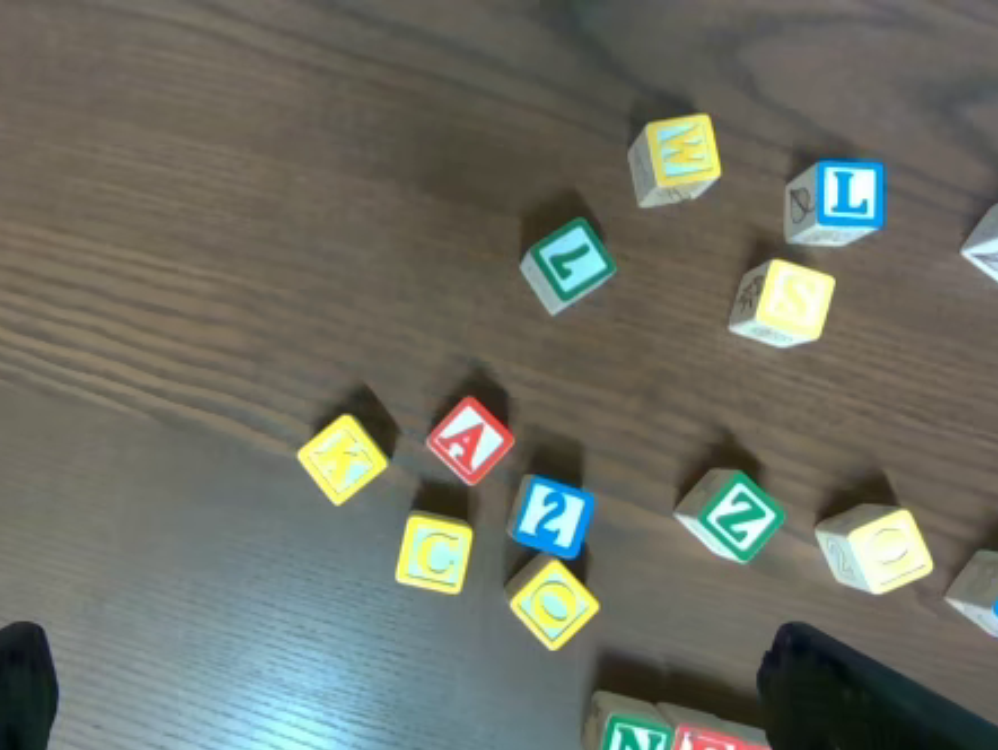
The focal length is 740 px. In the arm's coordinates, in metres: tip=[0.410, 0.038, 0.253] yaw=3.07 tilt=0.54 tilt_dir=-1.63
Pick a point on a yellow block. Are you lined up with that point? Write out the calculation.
Yellow block: pixel (432, 563)
Where the gripper would land: (399, 524)
Offset right in the picture ~ 0.015 m
Offset up in the picture ~ -0.015 m
Picture right, in the arm's axes = (cos(yaw), sin(yaw)) = (cos(3.07), sin(3.07)) = (-0.997, 0.072)
Picture up, in the arm's axes = (-sin(yaw), cos(yaw)) = (-0.072, -0.997)
Move = offset right * picture right + offset up * picture up = 0.015 * (-0.997, 0.072) + (-0.015) * (-0.072, -0.997) = (-0.014, 0.016) m
Goal = tip + move = (0.410, 0.038) + (-0.014, 0.016) = (0.396, 0.054) m
Distance to move = sqrt((-0.014)**2 + 0.016**2) = 0.021 m
Lined up (within 0.02 m)? 0.021 >= 0.02, so no
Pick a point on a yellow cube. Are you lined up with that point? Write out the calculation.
Yellow cube: pixel (342, 459)
Where the gripper would land: (399, 524)
Offset right in the picture ~ -0.026 m
Offset up in the picture ~ 0.030 m
Picture right, in the arm's axes = (cos(yaw), sin(yaw)) = (cos(3.07), sin(3.07)) = (-0.997, 0.072)
Picture up, in the arm's axes = (-sin(yaw), cos(yaw)) = (-0.072, -0.997)
Move = offset right * picture right + offset up * picture up = -0.026 * (-0.997, 0.072) + 0.030 * (-0.072, -0.997) = (0.024, -0.032) m
Goal = tip + move = (0.410, 0.038) + (0.024, -0.032) = (0.434, 0.006) m
Distance to move = sqrt(0.024**2 + (-0.032)**2) = 0.040 m
Lined up (within 0.02 m)? 0.040 >= 0.02, so no
